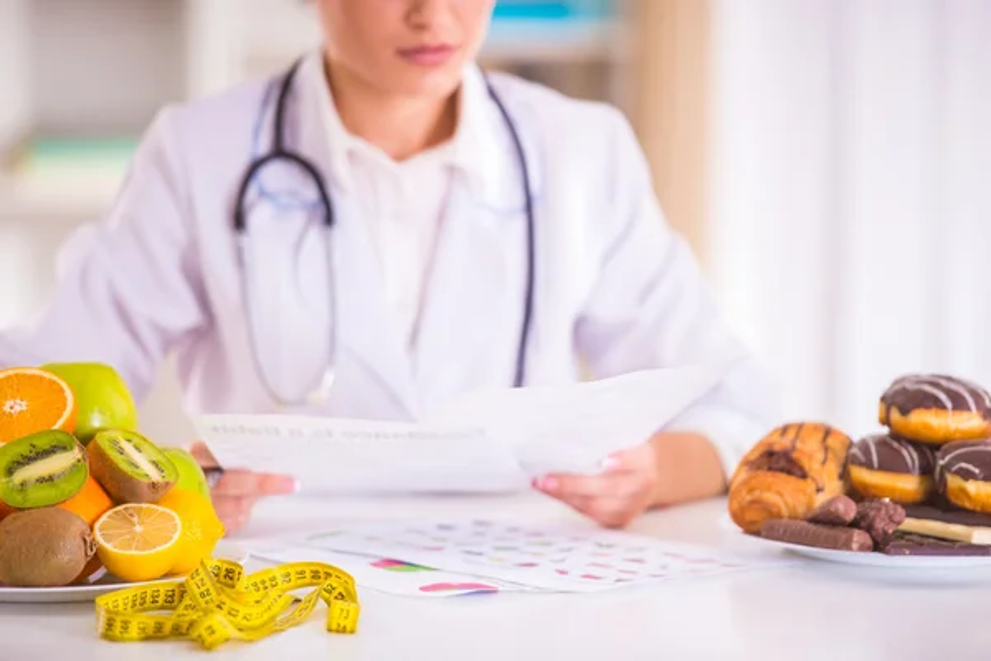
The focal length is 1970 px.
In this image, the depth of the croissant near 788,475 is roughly 1.24 m.
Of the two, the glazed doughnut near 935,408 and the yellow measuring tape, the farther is the glazed doughnut.
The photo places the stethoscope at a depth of 1.70 m.
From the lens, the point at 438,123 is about 1.79 m away.
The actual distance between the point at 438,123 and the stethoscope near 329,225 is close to 0.16 m.
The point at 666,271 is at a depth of 1.76 m.
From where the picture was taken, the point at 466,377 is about 1.74 m away.
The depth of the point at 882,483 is 1.22 m.
